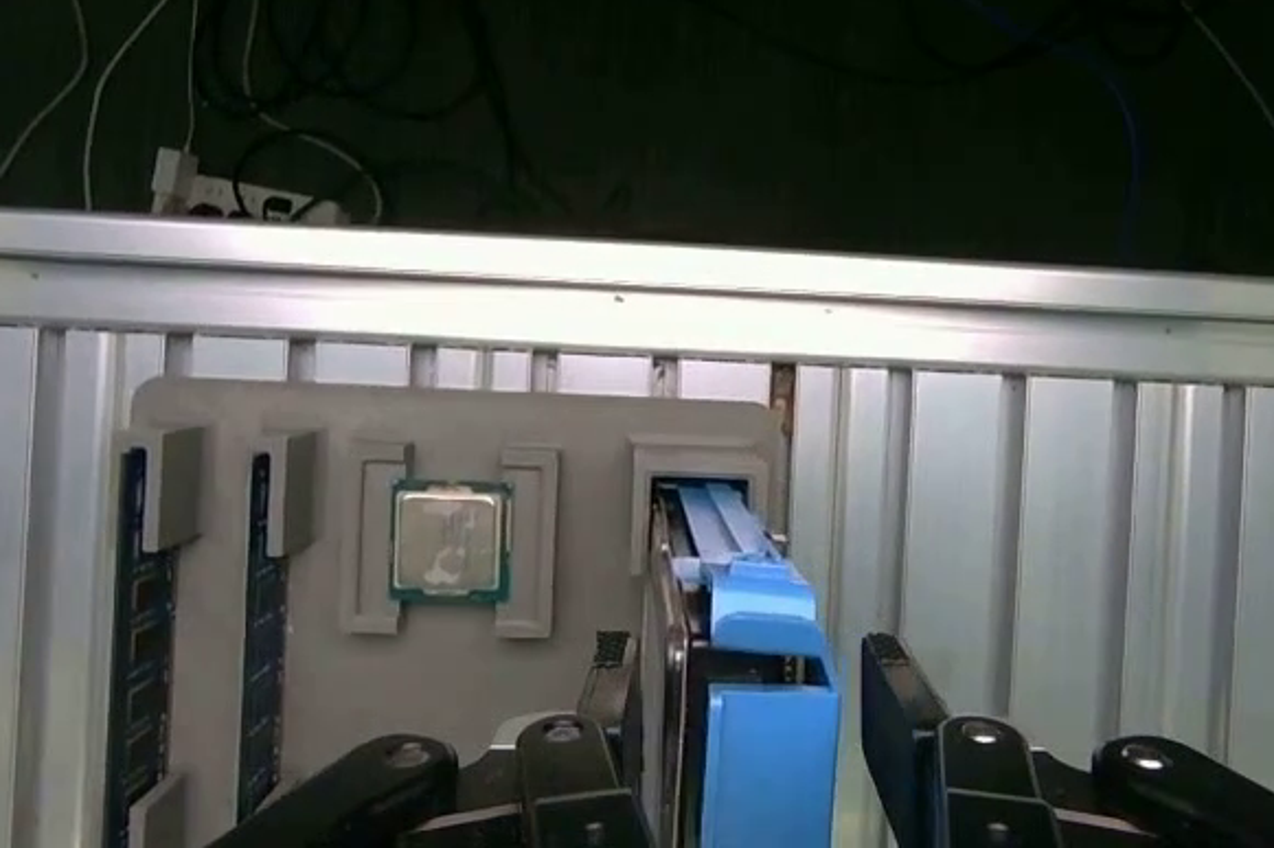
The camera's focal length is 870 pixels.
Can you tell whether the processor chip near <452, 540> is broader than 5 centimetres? No.
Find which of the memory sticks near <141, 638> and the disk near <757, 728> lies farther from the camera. Looks like the memory sticks.
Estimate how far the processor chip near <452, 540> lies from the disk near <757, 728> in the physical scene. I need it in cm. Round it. My estimate is 16 centimetres.
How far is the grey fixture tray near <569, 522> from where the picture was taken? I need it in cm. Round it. I'd say 28 centimetres.
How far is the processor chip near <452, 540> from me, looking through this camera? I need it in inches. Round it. The processor chip near <452, 540> sits about 10 inches away.
